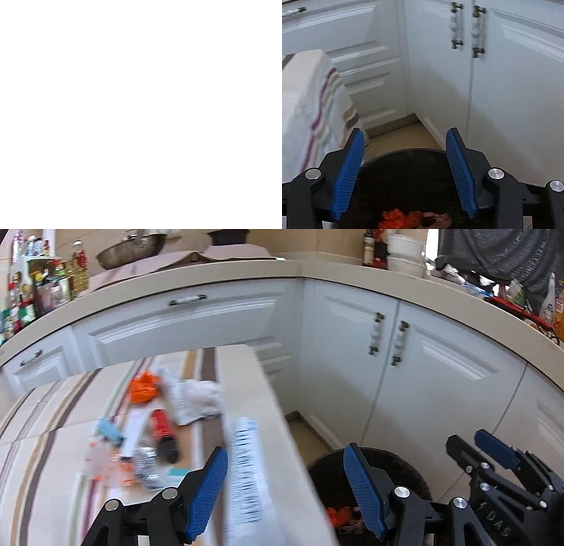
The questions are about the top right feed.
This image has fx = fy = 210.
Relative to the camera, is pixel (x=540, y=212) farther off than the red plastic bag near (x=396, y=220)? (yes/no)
no
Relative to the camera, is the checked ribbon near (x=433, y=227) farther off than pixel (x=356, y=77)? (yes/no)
no
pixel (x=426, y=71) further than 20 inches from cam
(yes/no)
yes
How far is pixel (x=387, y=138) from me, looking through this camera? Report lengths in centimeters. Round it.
about 104 centimeters
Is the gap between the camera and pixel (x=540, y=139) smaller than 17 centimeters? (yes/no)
no
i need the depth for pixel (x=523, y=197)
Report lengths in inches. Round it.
about 3 inches
